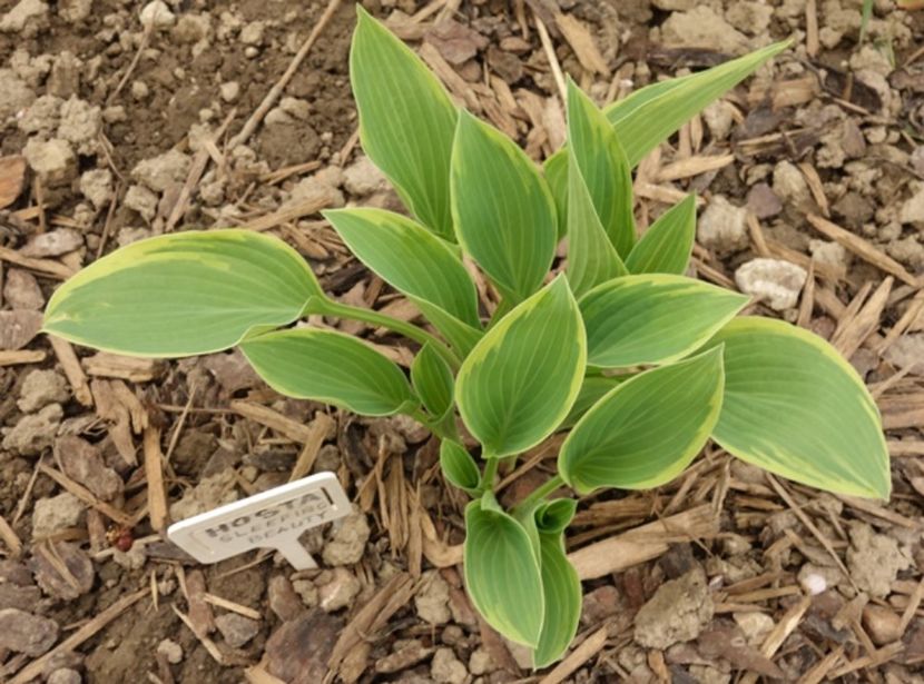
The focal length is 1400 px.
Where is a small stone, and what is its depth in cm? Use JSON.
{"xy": [675, 612], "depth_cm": 63.6}
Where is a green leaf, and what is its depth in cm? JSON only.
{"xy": [183, 295], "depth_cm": 57.6}
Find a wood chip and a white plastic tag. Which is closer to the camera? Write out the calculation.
Wood chip: at (644, 543), depth ≈ 65.4 cm
White plastic tag: at (265, 522), depth ≈ 57.9 cm
Depths: 57.9 < 65.4
Answer: white plastic tag
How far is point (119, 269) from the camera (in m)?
0.569
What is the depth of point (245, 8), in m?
0.798
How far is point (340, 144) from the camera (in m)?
0.764
